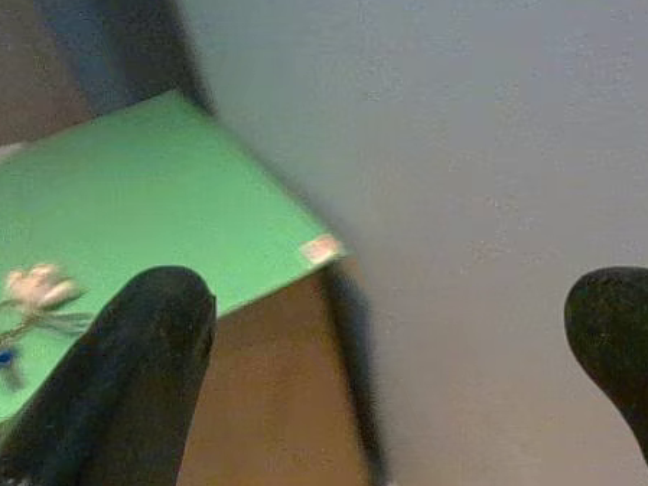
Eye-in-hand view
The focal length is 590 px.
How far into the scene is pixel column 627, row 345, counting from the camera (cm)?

roughly 8.3 centimetres

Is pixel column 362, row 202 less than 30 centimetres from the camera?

no

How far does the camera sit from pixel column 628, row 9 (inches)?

roughly 7.5 inches

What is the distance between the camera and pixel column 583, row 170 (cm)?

roughly 23.6 centimetres

